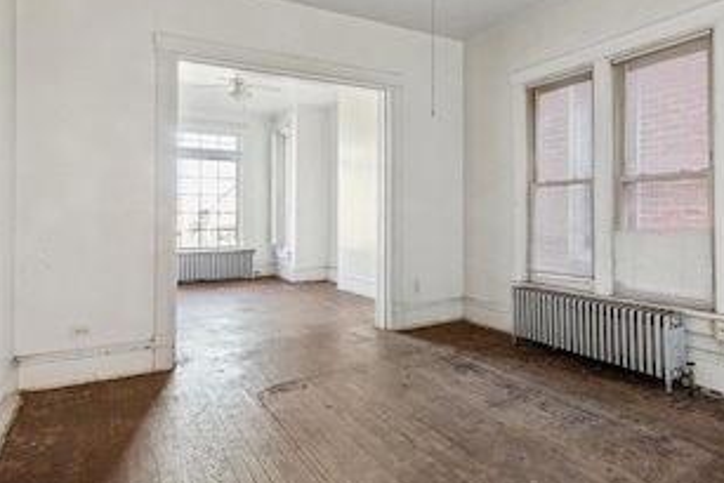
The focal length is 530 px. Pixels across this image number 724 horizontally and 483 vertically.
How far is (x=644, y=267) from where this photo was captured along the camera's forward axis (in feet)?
11.5

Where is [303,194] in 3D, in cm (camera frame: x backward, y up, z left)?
(-850, 78, 76)

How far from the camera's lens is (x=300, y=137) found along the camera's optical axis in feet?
27.8

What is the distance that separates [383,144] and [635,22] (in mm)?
2505

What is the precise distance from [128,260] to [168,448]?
1651 millimetres

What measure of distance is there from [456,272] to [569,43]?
8.16 ft

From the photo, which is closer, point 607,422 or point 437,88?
point 607,422

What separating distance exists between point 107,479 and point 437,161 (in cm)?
374

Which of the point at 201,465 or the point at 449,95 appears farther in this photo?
the point at 449,95

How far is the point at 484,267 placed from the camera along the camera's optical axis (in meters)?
5.14

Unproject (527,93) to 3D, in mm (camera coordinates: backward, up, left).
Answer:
(-4539, 1364, -1552)

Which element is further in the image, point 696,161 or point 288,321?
point 288,321

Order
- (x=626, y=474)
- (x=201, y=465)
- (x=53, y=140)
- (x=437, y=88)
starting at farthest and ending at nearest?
(x=437, y=88) → (x=53, y=140) → (x=201, y=465) → (x=626, y=474)

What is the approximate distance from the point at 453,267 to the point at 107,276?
301 cm

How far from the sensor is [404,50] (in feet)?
16.5

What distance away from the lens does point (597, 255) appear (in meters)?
3.84

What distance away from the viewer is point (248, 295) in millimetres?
7587

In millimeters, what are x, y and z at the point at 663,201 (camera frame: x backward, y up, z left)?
(-3368, 287, -2139)

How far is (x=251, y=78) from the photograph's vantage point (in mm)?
7311

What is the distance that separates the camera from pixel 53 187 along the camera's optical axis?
12.8 feet

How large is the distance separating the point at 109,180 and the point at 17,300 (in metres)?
0.92

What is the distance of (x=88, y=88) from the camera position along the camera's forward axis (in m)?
3.94

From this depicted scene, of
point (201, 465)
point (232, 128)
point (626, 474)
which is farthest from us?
point (232, 128)
